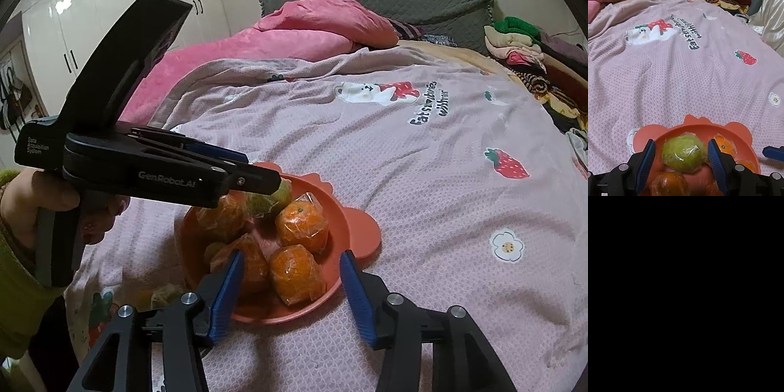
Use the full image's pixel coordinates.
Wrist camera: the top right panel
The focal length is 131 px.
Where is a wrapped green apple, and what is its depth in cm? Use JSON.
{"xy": [684, 154], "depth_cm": 12.5}
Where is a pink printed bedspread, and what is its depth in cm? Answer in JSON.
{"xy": [660, 86], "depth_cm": 19.1}
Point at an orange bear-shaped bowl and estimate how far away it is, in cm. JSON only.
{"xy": [723, 133], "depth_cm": 16.2}
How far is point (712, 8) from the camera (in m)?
0.544
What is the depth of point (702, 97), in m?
0.197
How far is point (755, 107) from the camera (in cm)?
20.2
